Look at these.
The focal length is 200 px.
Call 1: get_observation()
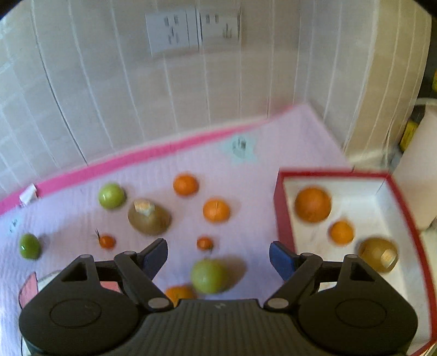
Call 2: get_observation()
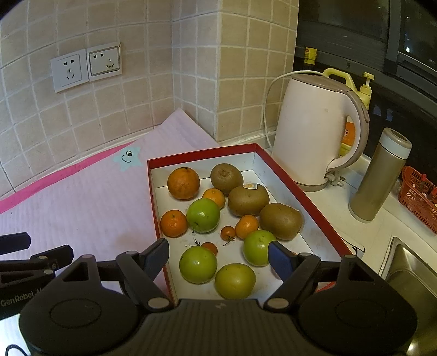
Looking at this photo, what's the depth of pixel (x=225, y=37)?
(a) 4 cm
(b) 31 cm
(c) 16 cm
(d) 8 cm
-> b
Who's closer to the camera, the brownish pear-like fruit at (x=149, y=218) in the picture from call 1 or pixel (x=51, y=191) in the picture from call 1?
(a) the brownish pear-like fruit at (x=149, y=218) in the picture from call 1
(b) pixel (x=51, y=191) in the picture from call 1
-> a
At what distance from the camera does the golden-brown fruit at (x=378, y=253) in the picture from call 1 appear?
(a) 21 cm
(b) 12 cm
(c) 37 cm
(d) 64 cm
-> a
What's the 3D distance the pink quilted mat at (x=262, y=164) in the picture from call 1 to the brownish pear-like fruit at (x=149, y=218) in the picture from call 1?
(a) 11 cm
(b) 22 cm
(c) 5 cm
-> b
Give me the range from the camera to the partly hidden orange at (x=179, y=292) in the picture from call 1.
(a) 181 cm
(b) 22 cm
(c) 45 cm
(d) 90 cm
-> b
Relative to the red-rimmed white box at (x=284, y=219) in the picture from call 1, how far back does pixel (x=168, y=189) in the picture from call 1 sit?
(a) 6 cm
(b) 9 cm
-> b
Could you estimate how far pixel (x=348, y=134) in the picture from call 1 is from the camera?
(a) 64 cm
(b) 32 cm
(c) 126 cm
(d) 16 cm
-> b
